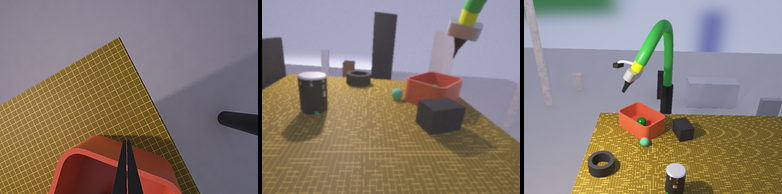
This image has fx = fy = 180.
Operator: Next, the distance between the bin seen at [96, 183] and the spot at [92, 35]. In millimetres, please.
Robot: 1118mm
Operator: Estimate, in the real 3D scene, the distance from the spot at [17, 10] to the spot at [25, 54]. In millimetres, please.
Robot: 343mm
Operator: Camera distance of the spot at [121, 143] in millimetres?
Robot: 282mm
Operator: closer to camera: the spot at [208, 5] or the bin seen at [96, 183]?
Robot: the bin seen at [96, 183]
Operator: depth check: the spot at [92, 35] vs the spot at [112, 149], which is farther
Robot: the spot at [92, 35]
